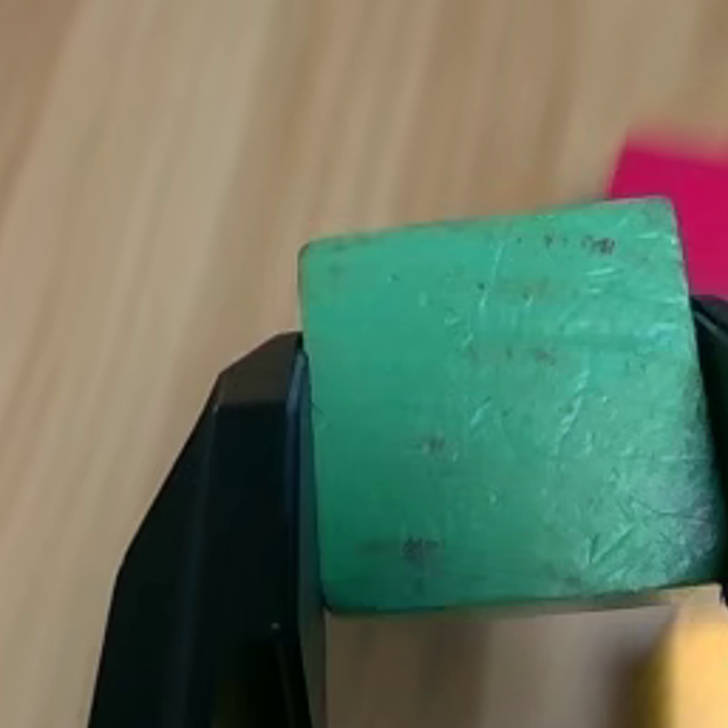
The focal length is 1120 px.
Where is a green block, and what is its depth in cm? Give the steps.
Pixel: (508, 403)
Opposite edges: (482, 218), (528, 603)
Apparent size = √((528 − 482)² + (603 − 218)²) = 388 px
Physical size ≈ 4.1 cm
Distance = focal length × physical size ÷ apparent size = 1120 × 4.1 ÷ 388 = 11.8 cm
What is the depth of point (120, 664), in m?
0.085
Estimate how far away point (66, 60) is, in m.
0.296
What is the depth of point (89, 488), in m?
0.245
